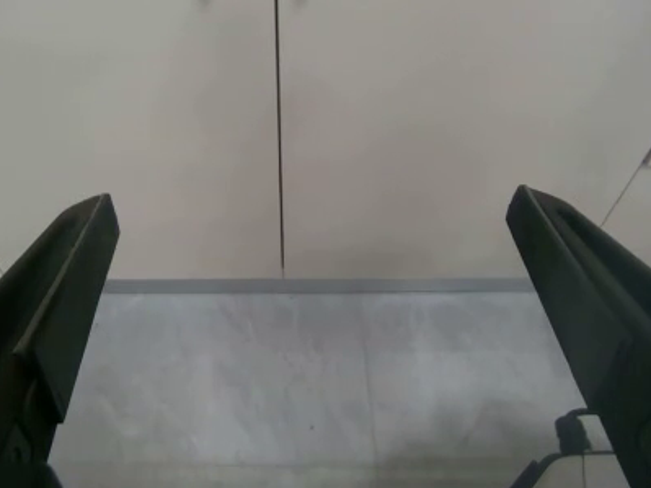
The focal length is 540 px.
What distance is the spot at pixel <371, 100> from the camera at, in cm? 52.7 centimetres
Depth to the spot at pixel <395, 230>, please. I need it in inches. 27.0 inches
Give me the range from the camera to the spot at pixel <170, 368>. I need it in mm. 745 millimetres
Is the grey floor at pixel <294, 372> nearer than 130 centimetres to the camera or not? Yes
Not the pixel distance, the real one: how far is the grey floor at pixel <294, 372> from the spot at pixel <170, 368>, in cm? 17.8 centimetres
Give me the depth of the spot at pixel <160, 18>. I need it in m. 0.438 metres
